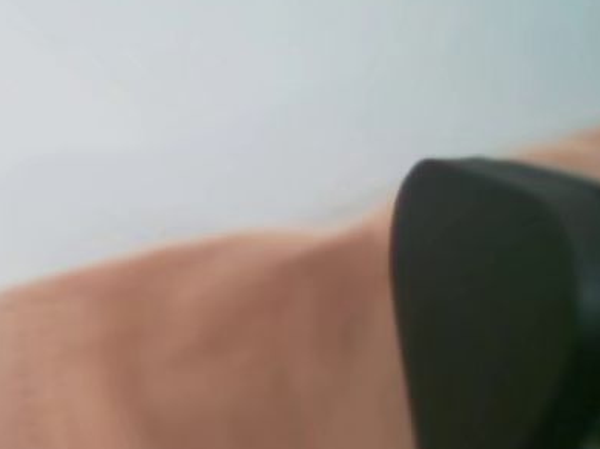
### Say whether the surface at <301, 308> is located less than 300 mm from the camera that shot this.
Yes.

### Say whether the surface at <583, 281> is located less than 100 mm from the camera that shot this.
Yes.

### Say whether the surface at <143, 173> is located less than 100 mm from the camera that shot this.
No.

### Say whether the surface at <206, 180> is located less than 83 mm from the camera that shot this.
No.

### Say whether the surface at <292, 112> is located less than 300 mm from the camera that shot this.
Yes.

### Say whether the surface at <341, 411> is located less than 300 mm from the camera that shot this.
Yes.

